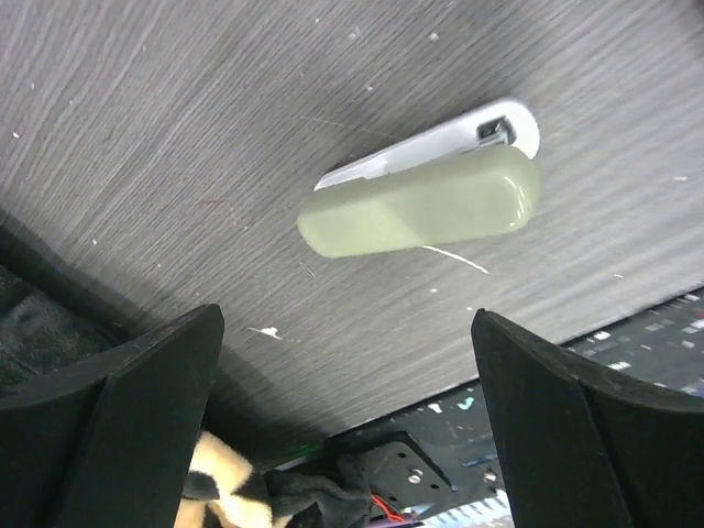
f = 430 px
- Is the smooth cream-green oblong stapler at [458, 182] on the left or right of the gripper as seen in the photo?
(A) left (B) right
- B
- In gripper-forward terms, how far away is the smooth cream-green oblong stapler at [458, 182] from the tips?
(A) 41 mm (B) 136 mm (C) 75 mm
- A
